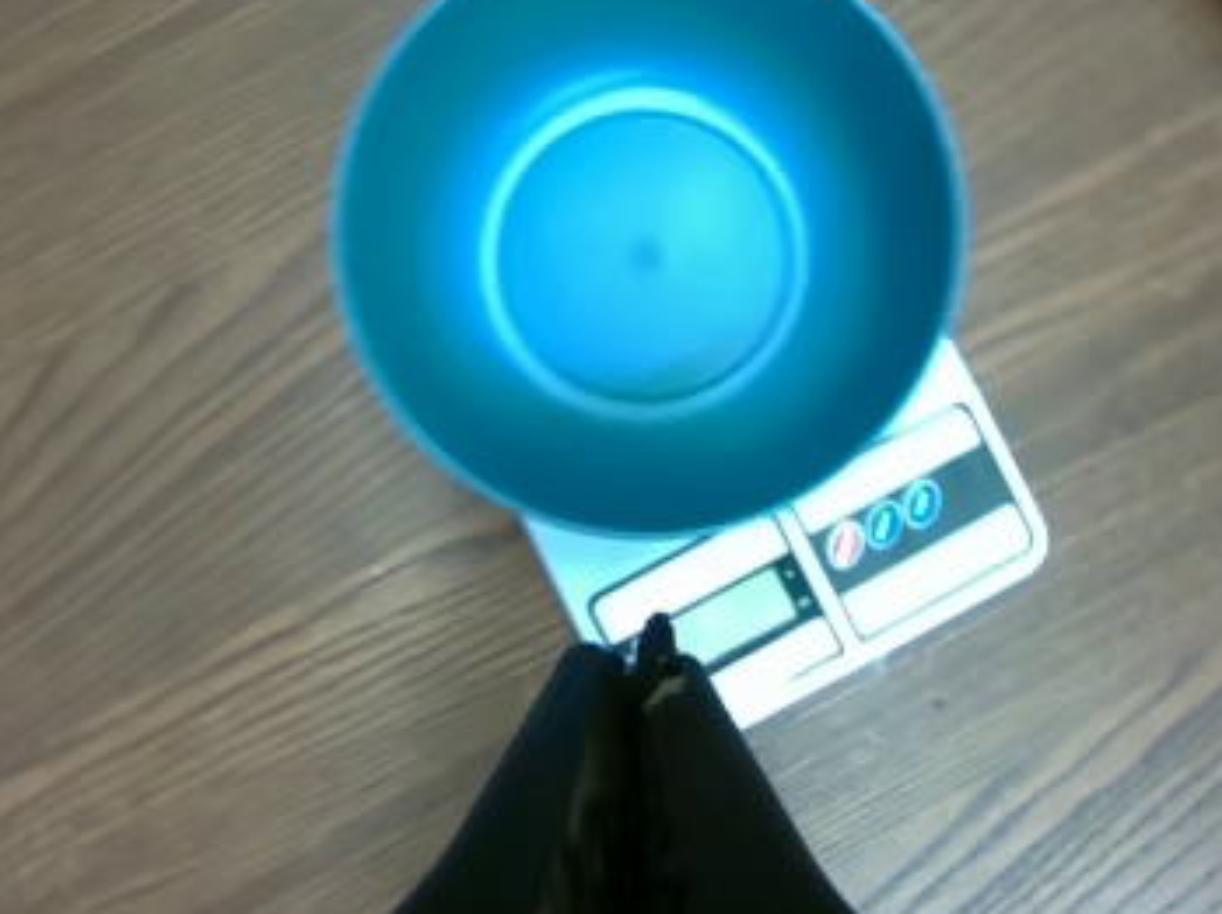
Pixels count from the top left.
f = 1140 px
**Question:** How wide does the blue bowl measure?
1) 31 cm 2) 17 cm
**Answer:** 2

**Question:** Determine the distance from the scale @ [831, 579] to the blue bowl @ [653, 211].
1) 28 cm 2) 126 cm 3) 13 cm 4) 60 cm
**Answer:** 3

